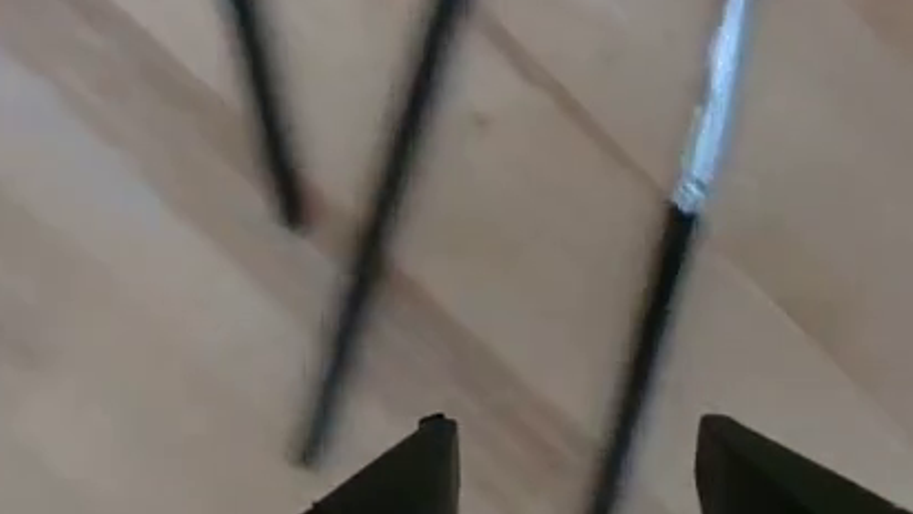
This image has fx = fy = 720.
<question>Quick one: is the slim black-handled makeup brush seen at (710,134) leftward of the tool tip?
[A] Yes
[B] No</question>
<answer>B</answer>
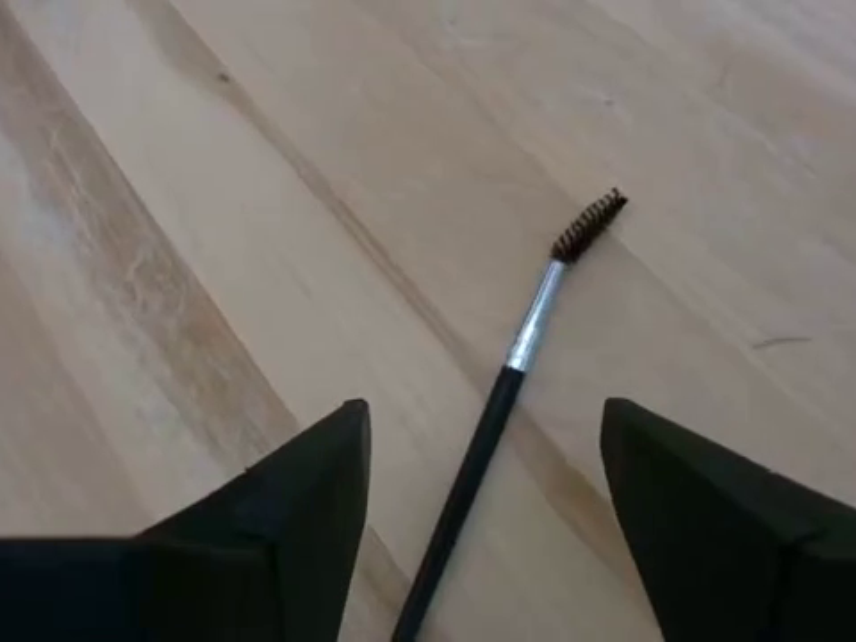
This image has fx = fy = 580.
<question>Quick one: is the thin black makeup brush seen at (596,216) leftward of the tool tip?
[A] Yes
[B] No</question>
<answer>B</answer>
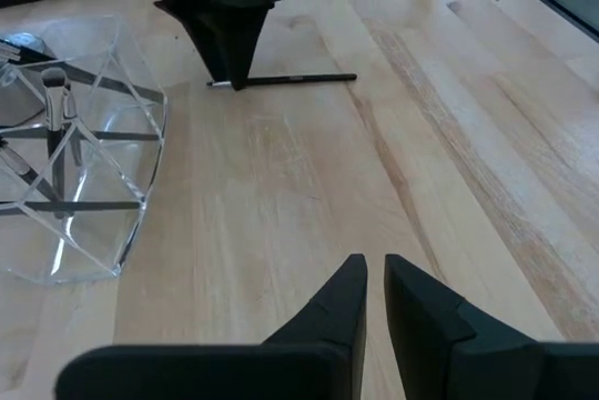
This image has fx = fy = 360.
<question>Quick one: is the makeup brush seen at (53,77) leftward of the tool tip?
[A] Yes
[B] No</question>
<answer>A</answer>
